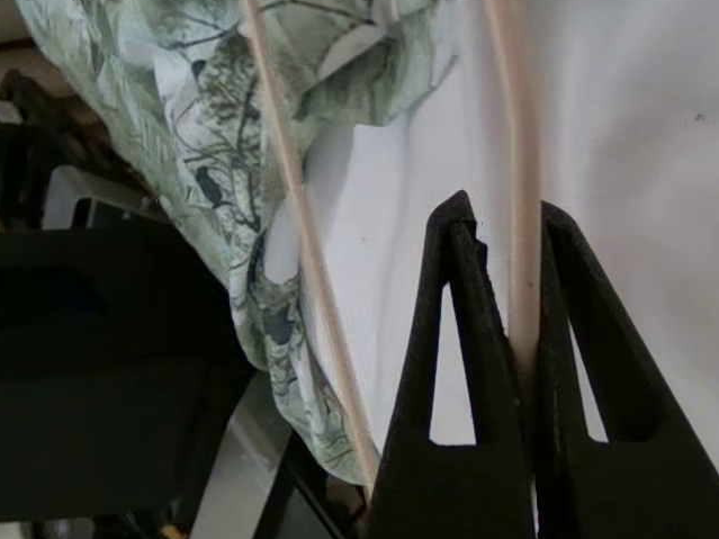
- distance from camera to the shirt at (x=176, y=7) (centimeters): 24.4
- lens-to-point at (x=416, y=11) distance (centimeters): 16.7
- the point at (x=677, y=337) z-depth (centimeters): 12.3
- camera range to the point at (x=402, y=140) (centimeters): 18.9
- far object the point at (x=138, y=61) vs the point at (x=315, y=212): point at (x=138, y=61)
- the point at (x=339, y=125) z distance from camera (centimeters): 21.6
